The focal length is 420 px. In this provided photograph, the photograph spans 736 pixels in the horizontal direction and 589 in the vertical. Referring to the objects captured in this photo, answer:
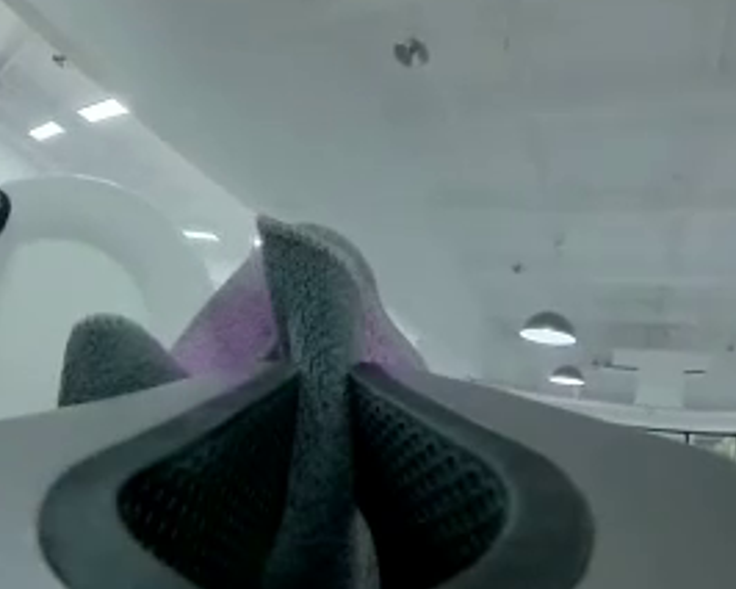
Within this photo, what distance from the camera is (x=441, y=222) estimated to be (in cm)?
484.7

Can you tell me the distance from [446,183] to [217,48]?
2.852 m

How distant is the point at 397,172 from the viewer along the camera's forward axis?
3903 mm

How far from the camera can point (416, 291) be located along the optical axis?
15.908ft

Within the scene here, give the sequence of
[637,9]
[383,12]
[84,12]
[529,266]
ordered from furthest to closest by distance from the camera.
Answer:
[529,266]
[383,12]
[637,9]
[84,12]

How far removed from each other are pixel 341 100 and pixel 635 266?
13.372 ft

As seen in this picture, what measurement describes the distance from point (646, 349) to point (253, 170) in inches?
231.49

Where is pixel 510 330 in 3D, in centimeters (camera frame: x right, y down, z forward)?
(228.3, 63.4, 684.3)

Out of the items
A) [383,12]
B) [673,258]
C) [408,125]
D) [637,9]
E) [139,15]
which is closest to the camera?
[139,15]

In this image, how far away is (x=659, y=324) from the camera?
5.741 metres

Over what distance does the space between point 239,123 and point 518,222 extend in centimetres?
338.4

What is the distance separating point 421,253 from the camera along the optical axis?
467.6 centimetres

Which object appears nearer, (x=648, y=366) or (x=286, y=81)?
(x=286, y=81)

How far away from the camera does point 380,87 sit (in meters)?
3.237

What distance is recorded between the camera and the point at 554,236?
4675mm

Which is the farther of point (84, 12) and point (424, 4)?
point (424, 4)

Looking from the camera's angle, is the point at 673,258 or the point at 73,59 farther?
the point at 673,258

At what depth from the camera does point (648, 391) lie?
18.280ft

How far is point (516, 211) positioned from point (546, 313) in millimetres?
1182

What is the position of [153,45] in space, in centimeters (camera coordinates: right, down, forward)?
(-119.1, -131.5, 183.0)

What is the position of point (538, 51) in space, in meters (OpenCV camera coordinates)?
(1.268, -1.652, 2.541)

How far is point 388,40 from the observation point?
273.2 centimetres

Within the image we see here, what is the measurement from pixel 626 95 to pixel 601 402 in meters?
5.649
